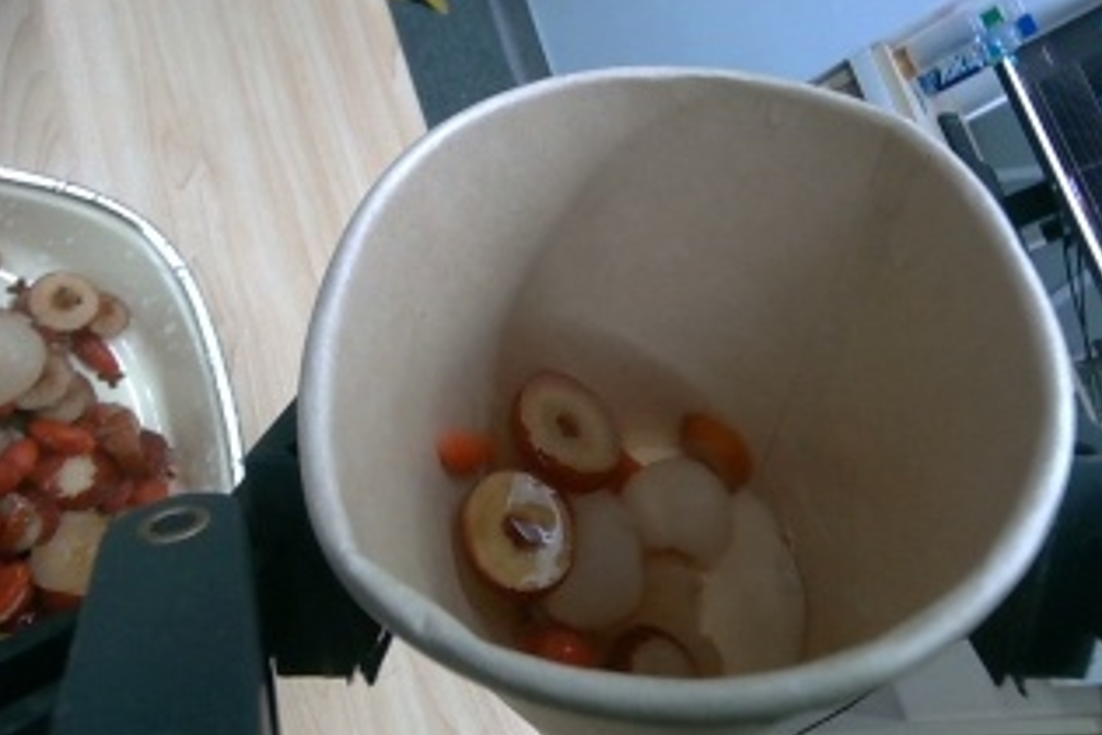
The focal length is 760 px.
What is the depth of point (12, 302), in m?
0.21
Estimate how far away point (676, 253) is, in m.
0.12
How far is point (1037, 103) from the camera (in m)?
1.56
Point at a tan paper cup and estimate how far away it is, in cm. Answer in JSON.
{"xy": [701, 239], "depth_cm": 11.6}
